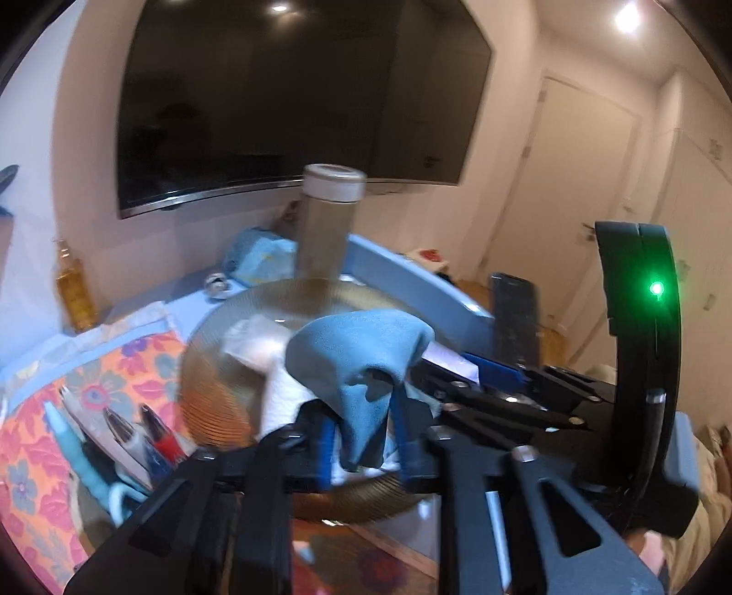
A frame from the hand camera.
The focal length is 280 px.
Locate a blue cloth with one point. (x=361, y=347)
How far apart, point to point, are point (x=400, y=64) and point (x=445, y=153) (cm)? Approximately 37.0 centimeters
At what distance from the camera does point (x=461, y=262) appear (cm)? Approximately 193.2 centimeters
